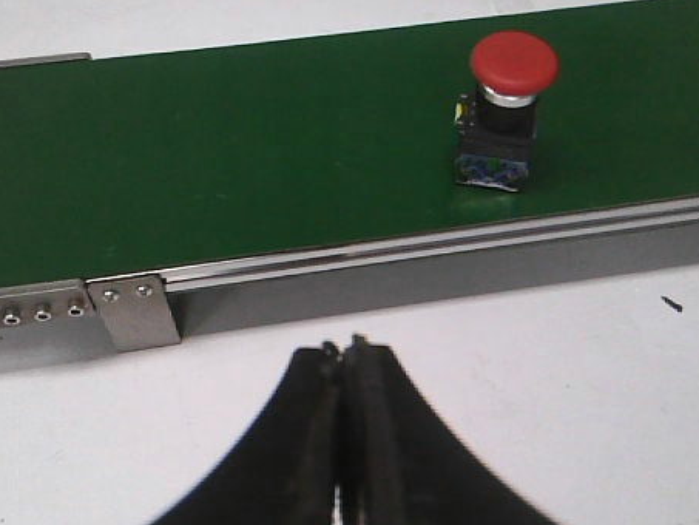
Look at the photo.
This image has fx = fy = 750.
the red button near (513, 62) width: 4 cm
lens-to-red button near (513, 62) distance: 34 cm
